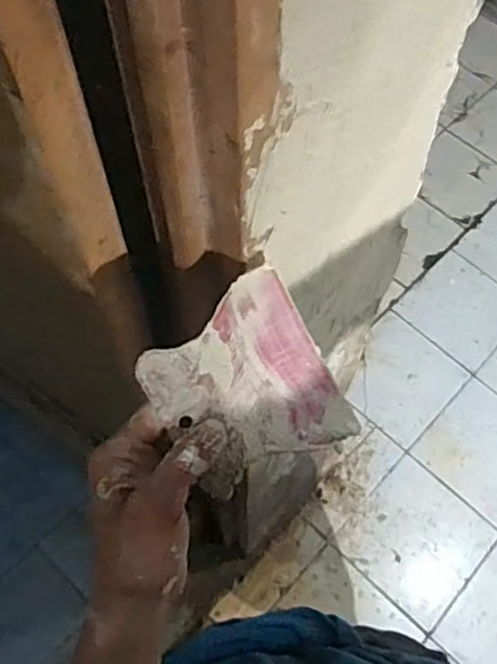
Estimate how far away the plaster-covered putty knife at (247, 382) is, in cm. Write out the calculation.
Edge pixels: (238, 277), (330, 445)
Physical span across the view: about 12.2 cm
Apparent span = sqrt((330 - 238)^2 + (445 - 277)^2) = 192 px
Focal length: about 650 px
Depth = focal length * physical span / apparent span = 650 * 12.2 / 192 = 41.3 cm
